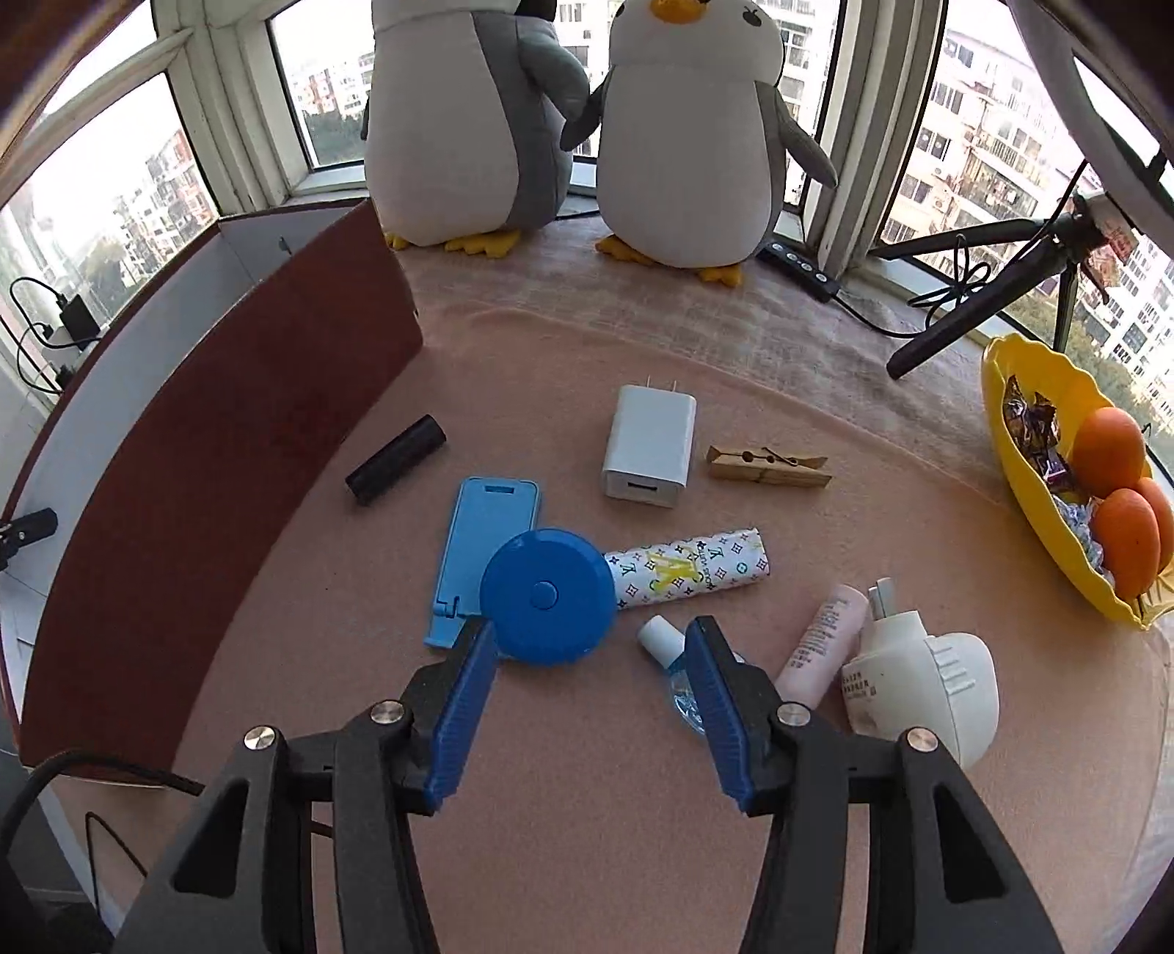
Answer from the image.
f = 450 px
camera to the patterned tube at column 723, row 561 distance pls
17.4 centimetres
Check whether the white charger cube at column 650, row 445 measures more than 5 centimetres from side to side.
no
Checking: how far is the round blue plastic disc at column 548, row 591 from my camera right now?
15.8 centimetres
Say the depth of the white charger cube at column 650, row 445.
18.6 centimetres
